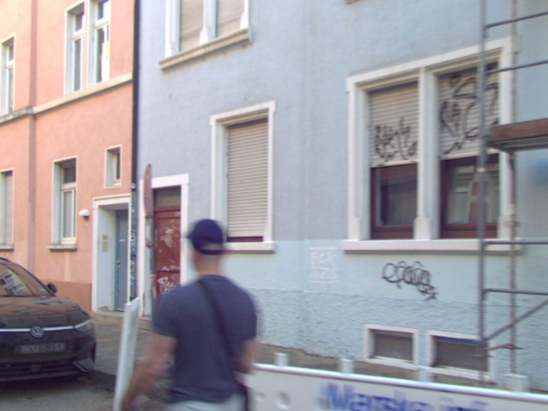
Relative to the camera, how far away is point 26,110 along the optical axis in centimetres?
1486

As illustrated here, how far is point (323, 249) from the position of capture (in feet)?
26.5

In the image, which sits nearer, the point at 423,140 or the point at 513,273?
the point at 513,273

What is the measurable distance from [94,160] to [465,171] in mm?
8318

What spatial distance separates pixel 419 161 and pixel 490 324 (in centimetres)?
238

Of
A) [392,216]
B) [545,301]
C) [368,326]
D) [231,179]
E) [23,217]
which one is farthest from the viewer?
[23,217]

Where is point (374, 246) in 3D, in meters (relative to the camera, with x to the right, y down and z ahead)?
(1.27, 0.50, 7.47)

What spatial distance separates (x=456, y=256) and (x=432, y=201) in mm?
701

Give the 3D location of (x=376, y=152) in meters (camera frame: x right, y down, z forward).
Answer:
(1.34, -0.67, 7.79)

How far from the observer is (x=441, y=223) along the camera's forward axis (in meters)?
7.05

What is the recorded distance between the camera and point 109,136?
12.5 metres

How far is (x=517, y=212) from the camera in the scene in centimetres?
623

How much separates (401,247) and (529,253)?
155cm

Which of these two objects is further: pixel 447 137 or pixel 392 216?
pixel 392 216

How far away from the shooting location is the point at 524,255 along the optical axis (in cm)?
615

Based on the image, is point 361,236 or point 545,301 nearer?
point 545,301

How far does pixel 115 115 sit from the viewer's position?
12.3 metres

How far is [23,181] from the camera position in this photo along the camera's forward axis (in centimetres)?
1500

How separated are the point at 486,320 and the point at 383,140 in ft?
8.51

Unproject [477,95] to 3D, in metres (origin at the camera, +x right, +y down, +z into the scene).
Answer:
(2.32, -1.22, 6.81)

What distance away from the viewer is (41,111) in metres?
14.6

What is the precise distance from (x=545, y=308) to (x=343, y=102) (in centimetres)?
357

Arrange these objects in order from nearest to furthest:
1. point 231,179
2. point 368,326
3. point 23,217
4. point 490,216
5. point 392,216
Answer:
point 490,216 < point 368,326 < point 392,216 < point 231,179 < point 23,217
